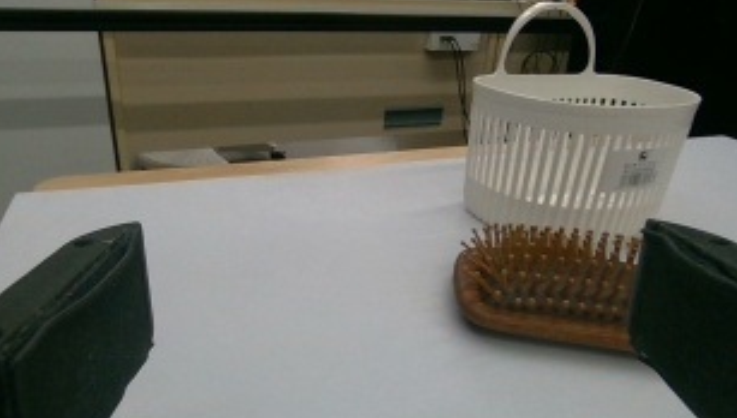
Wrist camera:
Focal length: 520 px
As seen in the photo, which lies farther from the camera: pixel <601, 32> or pixel <109, 325>? Answer: Pixel <601, 32>.
For this image, determine the depth of pixel <474, 169>. [inches] Round it. Don't use digits. Answer: Sixteen inches.
If you stretched a string from pixel <284, 202> straight to pixel <1, 106>, how long would it be? [inches] Round it. Don't use digits. Answer: Forty-six inches.
